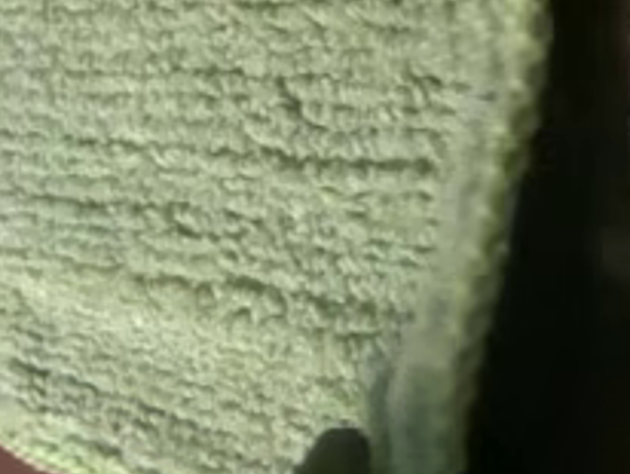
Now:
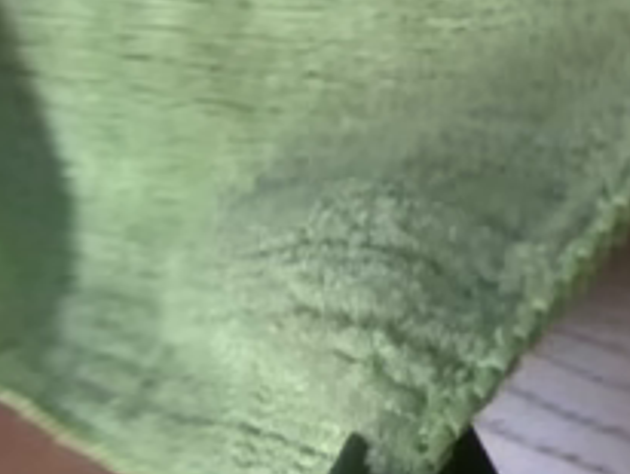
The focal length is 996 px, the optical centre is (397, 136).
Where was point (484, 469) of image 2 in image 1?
on the gripper
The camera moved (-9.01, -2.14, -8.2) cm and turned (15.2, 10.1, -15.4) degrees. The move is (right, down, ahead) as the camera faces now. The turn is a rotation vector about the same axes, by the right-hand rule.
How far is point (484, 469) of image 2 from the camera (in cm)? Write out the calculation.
Match in image 1: it moves with the camera, so can't triangulate
Depth by eye ≈ 8.3 cm
